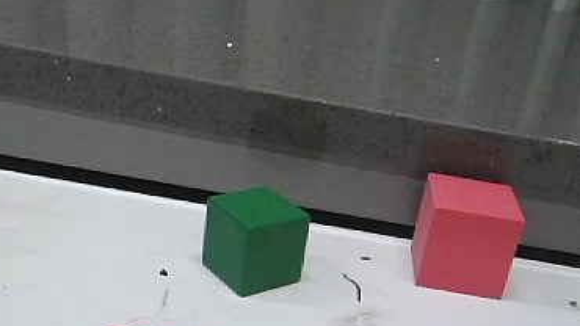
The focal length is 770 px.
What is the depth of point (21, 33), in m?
0.580
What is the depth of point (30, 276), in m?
0.464
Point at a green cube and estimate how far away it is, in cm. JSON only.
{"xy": [257, 231], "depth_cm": 46.3}
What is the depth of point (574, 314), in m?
0.522
